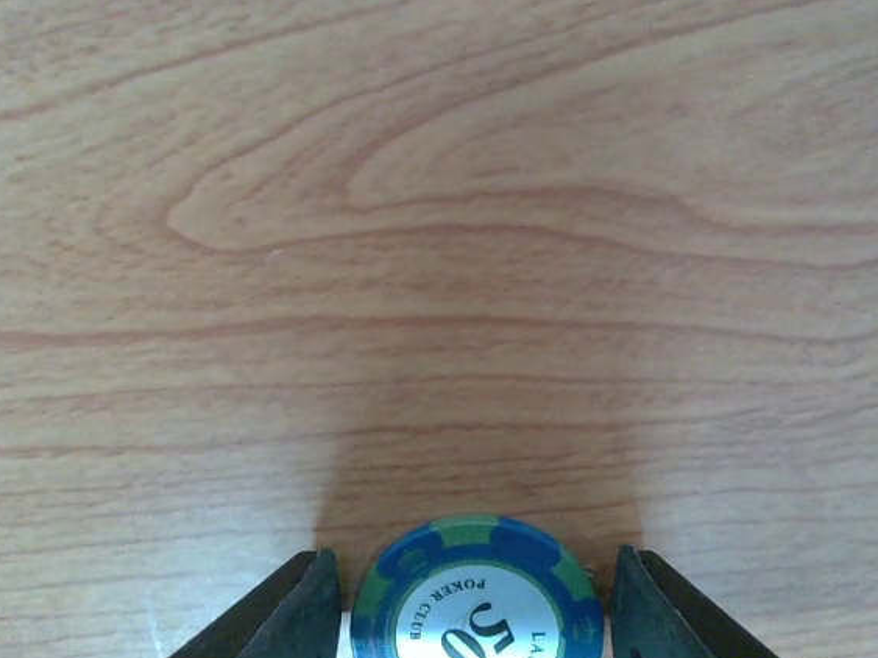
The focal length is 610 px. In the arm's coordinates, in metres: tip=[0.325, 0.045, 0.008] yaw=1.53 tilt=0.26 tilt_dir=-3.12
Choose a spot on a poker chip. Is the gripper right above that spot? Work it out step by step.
Poker chip: at (477, 619)
Going straight down, the gripper lands at: (473, 585)
Error right in the image ≈ 0.000 m
Error up in the image ≈ -0.003 m
Image right, in the arm's axes = (cos(yaw), sin(yaw)) = (cos(1.53), sin(1.53)) = (0.041, 0.999)
Image up, in the arm's axes = (-sin(yaw), cos(yaw)) = (-0.999, 0.041)
Move = error right × image right + error up × image up = 0.000 × (0.041, 0.999) + (-0.003) × (-0.999, 0.041) = (0.003, 0.000) m
Target = tip + move = (0.325, 0.045) + (0.003, 0.000) = (0.328, 0.045) m
Length of the move = √(0.003² + 0.000²) = 0.003 m
Lined up (within 0.02 m)? 0.003 < 0.02, so yes
